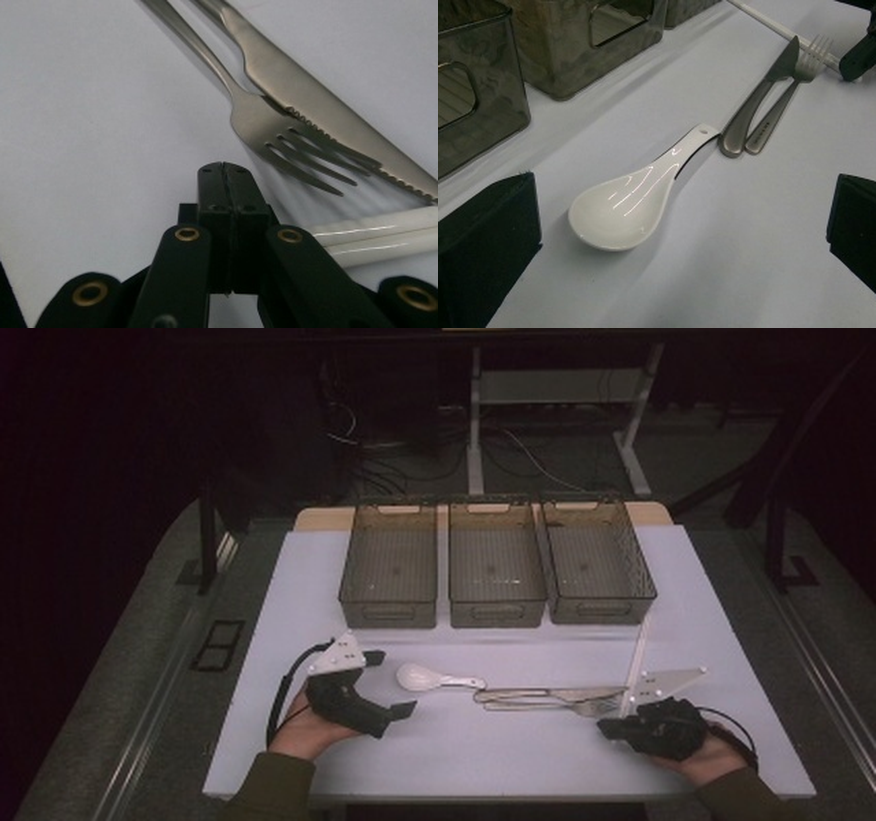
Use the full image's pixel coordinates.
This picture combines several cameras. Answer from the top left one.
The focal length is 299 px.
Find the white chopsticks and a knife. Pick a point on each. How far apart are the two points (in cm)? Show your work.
White chopsticks: pixel (407, 236), depth ≈ 10.2 cm
Knife: pixel (340, 117), depth ≈ 12.1 cm
Offset across the image ≈ 4.7 cm
Depth offset = 12.1 - 10.2 = 1.9 cm
Total distance = √(offset across the image² + depth offset²) = √(4.7² + 1.9²) = 5.1 cm
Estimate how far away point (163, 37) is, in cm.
14.9
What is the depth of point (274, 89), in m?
0.130
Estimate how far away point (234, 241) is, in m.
0.072
